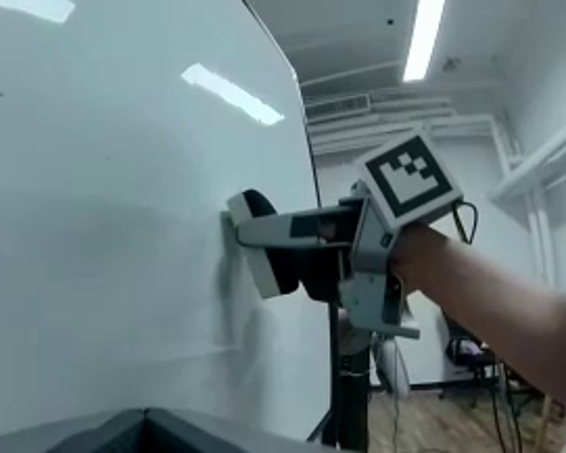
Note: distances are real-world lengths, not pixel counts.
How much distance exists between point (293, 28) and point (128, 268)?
3435 mm

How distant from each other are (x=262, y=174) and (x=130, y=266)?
0.298 metres

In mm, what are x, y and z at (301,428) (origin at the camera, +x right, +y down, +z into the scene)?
(51, 311, 464)

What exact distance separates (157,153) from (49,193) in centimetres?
11.7

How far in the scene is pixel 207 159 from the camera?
1.071ft

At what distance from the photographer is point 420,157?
0.263m

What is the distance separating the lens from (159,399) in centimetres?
19.4

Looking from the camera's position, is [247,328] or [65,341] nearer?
[65,341]

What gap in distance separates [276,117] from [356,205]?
0.360 m

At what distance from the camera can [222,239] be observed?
12.71 inches

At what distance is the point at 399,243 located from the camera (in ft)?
0.915

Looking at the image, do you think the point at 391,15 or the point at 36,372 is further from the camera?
the point at 391,15

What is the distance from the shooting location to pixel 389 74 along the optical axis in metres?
3.816

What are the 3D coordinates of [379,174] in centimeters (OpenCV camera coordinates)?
(7.6, -4.0, 26.6)

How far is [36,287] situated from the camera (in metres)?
0.121

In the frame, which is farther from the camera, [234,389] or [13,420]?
[234,389]

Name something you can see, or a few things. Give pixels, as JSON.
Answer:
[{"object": "strip light", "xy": [431, 21]}]

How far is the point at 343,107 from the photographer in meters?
3.999
